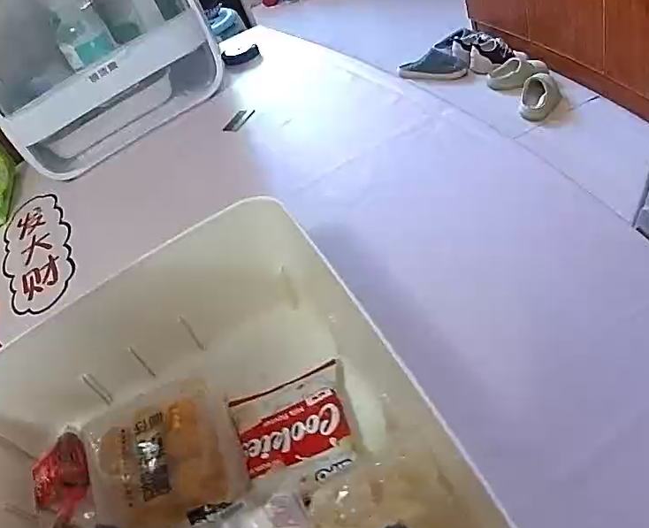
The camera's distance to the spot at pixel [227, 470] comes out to 248 mm.
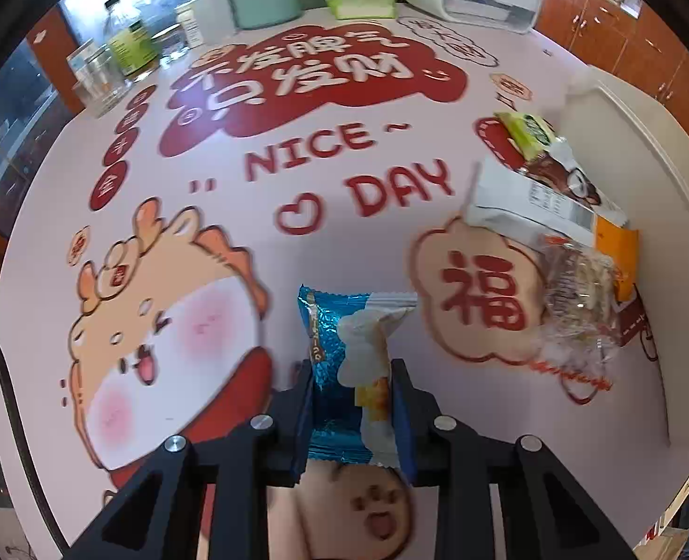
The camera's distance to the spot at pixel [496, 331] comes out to 132 mm.
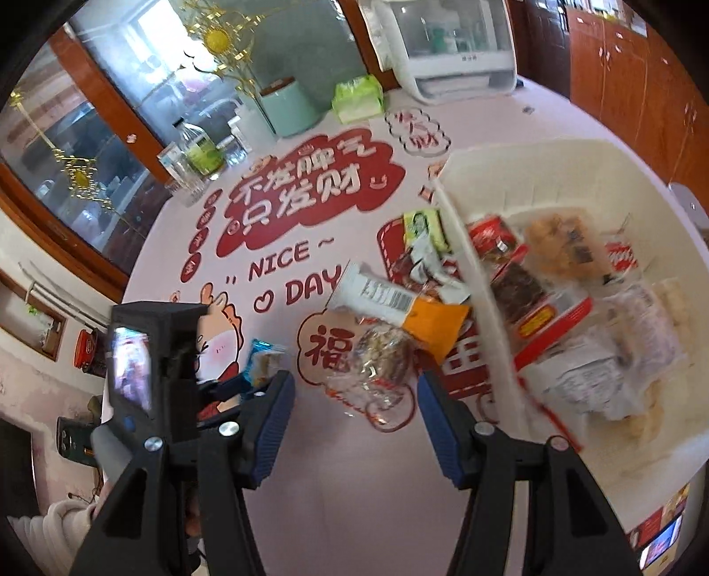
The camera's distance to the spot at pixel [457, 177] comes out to 224 mm.
